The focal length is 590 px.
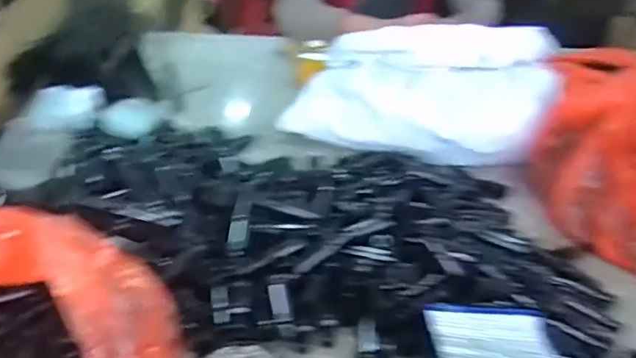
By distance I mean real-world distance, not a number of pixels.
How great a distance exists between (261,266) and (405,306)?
14.3cm

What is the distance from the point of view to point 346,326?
0.586 meters

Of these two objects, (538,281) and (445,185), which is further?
(445,185)

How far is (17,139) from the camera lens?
2.262ft

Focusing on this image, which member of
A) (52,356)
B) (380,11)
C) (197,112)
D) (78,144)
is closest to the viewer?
(52,356)

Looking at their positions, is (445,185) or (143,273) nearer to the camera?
(143,273)

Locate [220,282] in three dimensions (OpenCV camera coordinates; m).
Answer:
(-0.095, 0.100, 0.565)

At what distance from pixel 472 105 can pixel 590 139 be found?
0.158 meters

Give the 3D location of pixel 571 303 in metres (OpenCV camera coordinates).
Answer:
(0.271, 0.135, 0.663)

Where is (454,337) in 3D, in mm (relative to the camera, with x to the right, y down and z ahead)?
(118, 138, 527)

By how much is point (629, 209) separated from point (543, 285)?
170mm

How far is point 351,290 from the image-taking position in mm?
579

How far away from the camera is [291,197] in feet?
2.171

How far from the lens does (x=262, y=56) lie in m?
1.336

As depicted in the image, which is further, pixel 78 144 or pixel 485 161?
pixel 485 161

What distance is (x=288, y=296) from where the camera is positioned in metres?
0.558

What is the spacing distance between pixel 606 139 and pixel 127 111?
0.656 metres

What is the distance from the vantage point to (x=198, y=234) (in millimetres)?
591

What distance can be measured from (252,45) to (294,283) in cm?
90.1

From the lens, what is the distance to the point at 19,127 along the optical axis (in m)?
0.709

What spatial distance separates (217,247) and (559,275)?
38.6 cm

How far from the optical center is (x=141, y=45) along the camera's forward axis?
1.226m

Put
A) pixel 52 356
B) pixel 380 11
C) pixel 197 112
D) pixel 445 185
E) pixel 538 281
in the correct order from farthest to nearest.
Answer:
pixel 380 11 → pixel 197 112 → pixel 445 185 → pixel 538 281 → pixel 52 356
